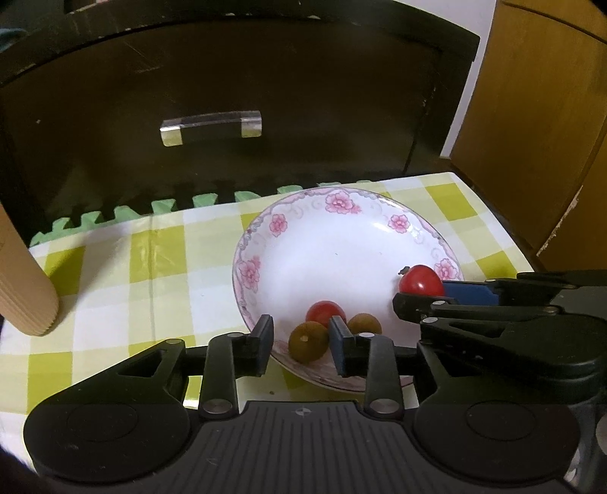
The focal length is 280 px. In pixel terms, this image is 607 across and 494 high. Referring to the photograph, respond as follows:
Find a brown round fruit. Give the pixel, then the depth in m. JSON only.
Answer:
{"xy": [308, 341], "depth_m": 0.158}

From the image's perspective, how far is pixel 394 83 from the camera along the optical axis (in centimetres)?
23.7

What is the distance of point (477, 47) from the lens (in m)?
0.20

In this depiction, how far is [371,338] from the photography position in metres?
0.10

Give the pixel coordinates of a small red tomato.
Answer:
[325,312]

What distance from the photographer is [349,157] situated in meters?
0.30

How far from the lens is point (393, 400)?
0.204 feet

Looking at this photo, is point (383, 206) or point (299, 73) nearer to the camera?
point (299, 73)

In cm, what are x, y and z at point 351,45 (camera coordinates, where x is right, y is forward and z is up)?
(4.4, 20.0, 18.9)

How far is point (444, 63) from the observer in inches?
8.72

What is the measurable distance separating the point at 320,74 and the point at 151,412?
266mm

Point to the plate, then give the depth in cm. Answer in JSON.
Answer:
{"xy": [266, 224], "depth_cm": 23.1}

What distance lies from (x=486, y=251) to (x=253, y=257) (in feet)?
0.83

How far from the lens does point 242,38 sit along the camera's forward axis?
0.581ft

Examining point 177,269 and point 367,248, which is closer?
point 177,269

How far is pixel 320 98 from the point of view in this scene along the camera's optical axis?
0.24 m

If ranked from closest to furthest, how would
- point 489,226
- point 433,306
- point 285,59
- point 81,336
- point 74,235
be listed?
point 433,306, point 81,336, point 285,59, point 74,235, point 489,226

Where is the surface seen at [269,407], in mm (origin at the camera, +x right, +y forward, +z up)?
(-8, 61, -36)

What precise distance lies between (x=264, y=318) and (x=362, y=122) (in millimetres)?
229

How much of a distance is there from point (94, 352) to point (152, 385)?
6.48 inches
